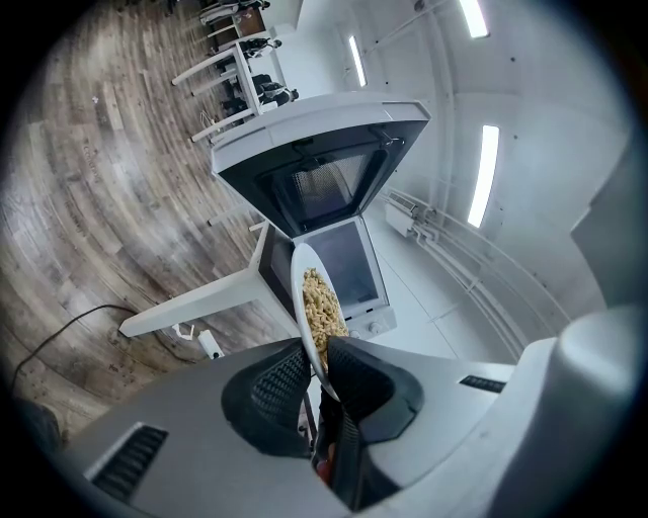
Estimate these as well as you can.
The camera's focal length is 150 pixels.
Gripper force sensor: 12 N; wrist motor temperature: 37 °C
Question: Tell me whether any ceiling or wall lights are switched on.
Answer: Yes, several long white lights are glowing.

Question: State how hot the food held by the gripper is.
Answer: I can't tell the food's temperature from a photo.

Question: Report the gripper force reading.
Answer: 12 N

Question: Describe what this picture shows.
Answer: A gripper holds a white dish of pale brown food in front of an open microwave-like appliance, in a white-walled room with a wood-look floor.

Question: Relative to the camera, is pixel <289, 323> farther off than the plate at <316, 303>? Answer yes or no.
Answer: yes

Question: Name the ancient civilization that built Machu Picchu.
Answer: Machu Picchu was built by the Inca.

